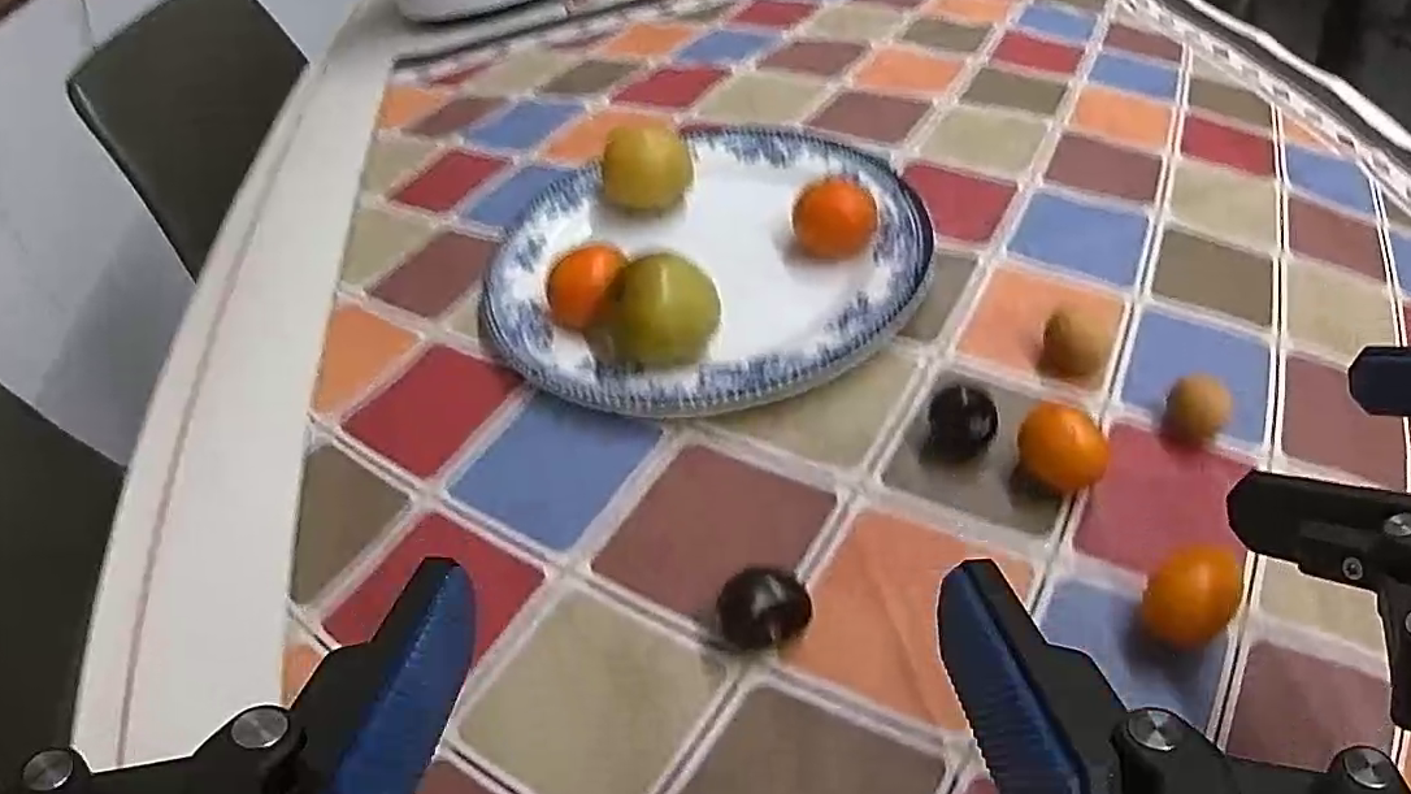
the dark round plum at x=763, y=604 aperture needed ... 2.9 cm.
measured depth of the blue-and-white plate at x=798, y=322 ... 34.1 cm.
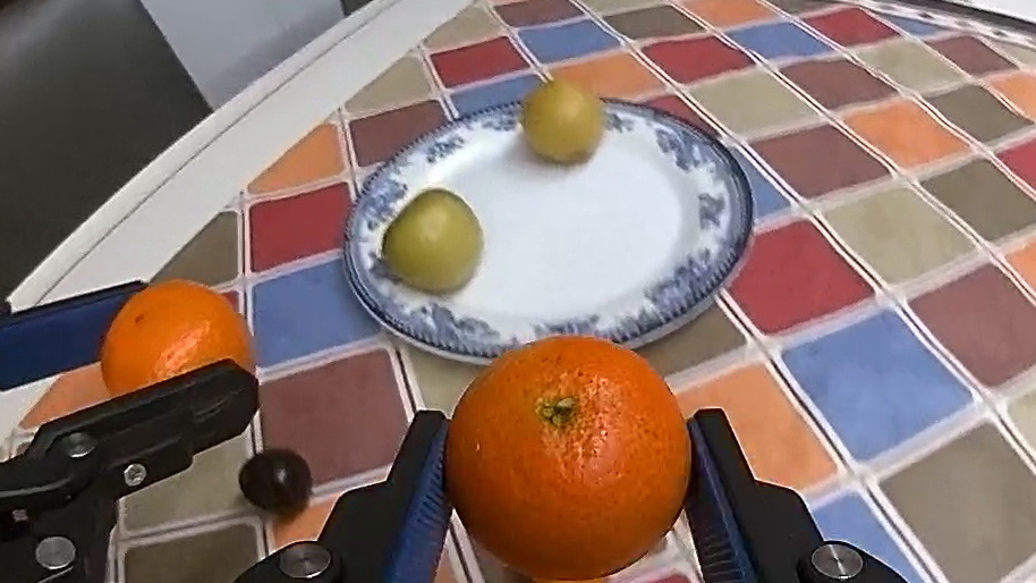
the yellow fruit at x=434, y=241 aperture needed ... 4.4 cm.
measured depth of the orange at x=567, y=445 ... 9.6 cm.
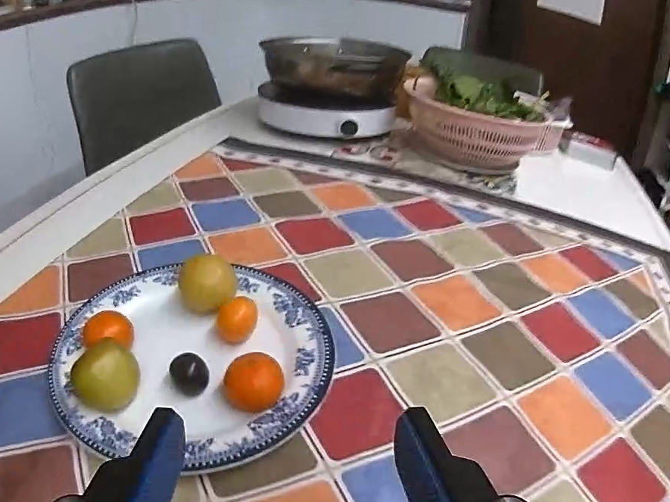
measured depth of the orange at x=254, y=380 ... 29.4 cm.
